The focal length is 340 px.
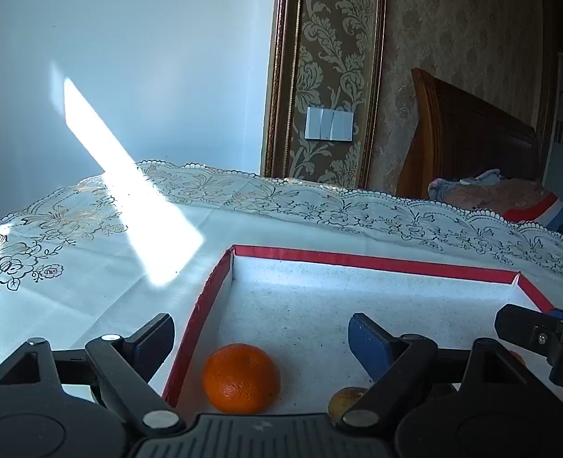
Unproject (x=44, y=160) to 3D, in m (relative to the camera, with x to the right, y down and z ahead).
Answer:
(-0.550, -0.164, 0.647)

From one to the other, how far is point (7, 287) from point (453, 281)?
429mm

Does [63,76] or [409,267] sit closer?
[409,267]

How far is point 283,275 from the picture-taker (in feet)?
0.992

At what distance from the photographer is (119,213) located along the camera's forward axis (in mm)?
422

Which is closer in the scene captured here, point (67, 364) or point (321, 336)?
point (67, 364)

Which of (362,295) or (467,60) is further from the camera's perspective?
(467,60)

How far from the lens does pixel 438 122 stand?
113.6 centimetres

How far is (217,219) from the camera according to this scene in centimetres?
43.9

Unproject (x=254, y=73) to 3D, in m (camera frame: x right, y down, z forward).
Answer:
(-0.064, -0.394, 0.805)

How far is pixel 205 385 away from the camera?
6.41 inches

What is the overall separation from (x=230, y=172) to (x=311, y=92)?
0.390 meters

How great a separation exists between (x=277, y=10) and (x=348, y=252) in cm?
66.2

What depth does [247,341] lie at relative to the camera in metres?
0.234

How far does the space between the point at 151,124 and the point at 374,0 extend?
77.5 cm

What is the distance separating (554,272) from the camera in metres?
0.395

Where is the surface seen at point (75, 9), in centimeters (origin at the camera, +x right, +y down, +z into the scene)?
(-45.4, -50.4, 54.8)

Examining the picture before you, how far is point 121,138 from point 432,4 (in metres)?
1.271

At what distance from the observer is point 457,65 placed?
1288 millimetres

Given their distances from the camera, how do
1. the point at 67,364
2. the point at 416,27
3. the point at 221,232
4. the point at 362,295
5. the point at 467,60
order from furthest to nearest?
the point at 467,60 > the point at 416,27 > the point at 221,232 > the point at 362,295 > the point at 67,364

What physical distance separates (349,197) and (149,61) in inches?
21.82

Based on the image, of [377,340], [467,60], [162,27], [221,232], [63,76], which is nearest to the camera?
[377,340]

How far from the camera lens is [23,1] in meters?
0.466
